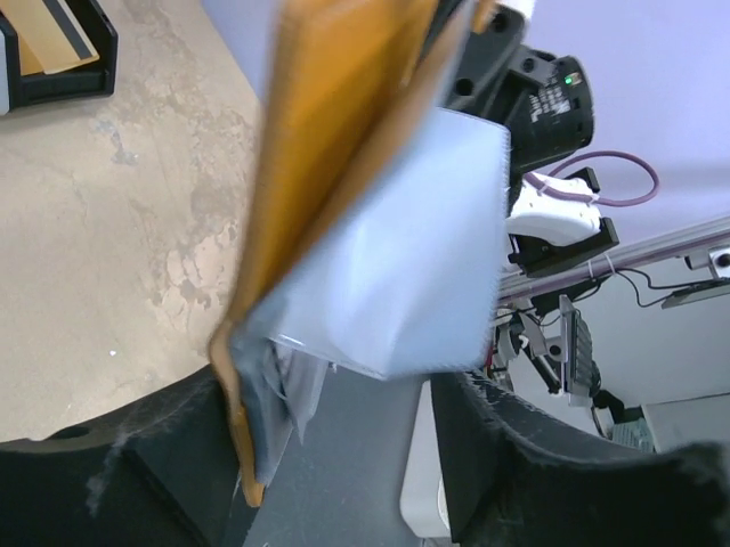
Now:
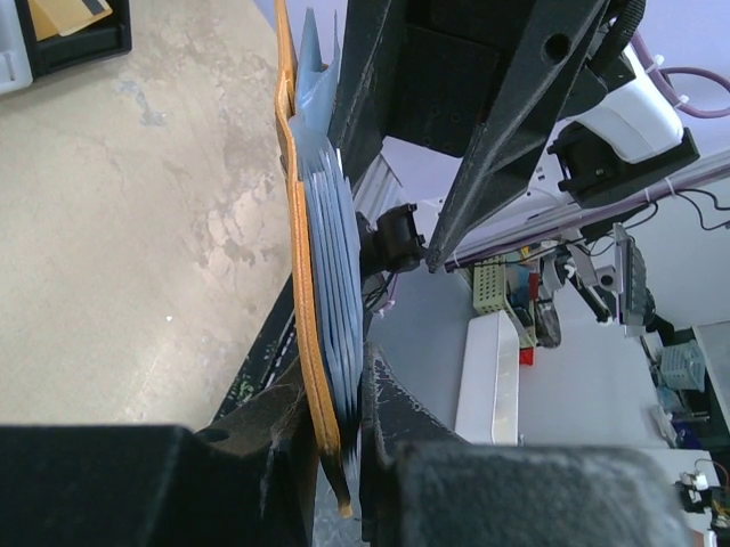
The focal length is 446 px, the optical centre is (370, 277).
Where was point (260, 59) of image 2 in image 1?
[238, 116]
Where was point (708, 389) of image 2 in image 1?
hidden
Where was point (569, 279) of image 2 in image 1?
[523, 349]
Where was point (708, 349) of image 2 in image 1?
[656, 428]
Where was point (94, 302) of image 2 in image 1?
[34, 329]
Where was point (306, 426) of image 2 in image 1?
on the gripper
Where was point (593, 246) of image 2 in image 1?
[544, 317]
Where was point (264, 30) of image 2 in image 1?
[245, 90]
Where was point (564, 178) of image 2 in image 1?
[513, 251]
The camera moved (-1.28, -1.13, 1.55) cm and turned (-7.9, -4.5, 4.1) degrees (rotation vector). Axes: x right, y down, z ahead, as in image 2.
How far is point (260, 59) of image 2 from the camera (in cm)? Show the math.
Same point in image 1: (238, 116)
Lens distortion: small
With the camera's turn undone = (238, 116) rotated by (7.9, 4.5, -4.1) degrees = (255, 56)
Disparity in x = 255 - 260 = -5 px, too small to triangulate
Estimated depth ≈ 68.8 cm
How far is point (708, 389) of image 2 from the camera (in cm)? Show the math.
Same point in image 1: hidden, so can't triangulate
Estimated depth ≈ 266.7 cm
